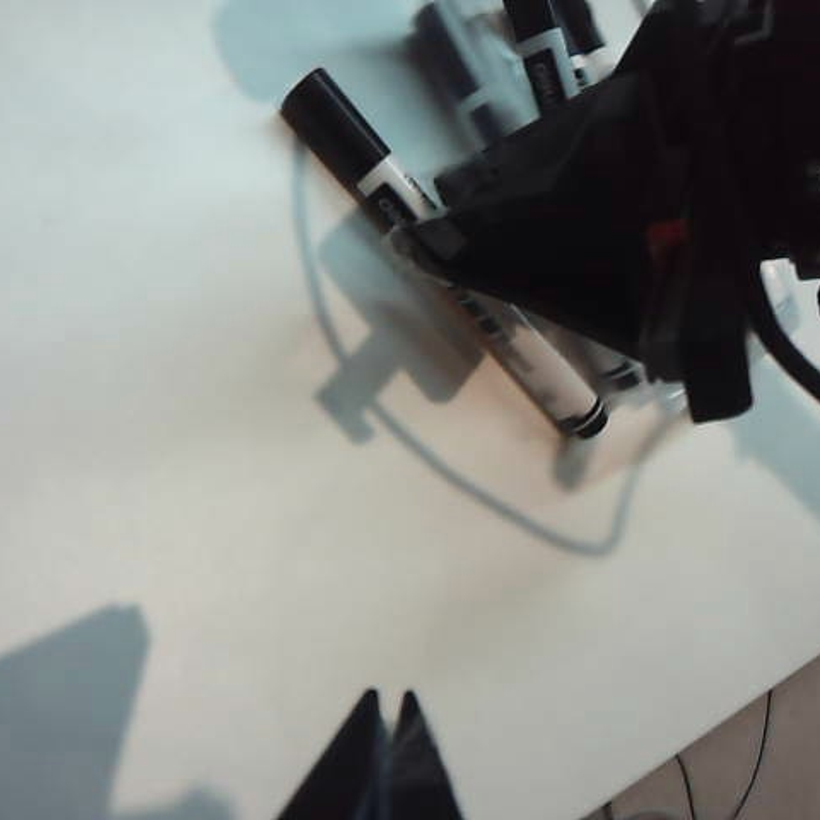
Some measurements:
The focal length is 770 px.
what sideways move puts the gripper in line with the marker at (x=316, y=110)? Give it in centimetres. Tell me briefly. That's 3.5 cm left.
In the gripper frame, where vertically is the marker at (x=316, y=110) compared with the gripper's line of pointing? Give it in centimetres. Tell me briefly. Move 4.6 cm up.
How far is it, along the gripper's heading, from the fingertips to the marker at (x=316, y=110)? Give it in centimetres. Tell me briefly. Roughly 17.7 cm.
